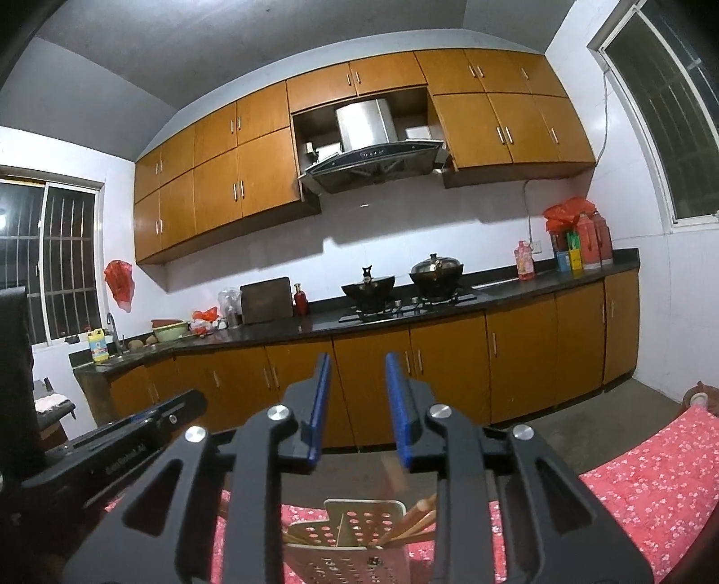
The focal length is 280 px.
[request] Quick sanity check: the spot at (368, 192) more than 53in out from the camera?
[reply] Yep
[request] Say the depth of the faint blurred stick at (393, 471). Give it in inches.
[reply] 46.2in
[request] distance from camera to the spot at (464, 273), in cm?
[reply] 174.9cm
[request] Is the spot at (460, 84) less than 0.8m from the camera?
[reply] Nope
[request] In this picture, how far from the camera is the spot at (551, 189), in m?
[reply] 1.602m
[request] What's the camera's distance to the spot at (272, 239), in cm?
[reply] 195.1cm
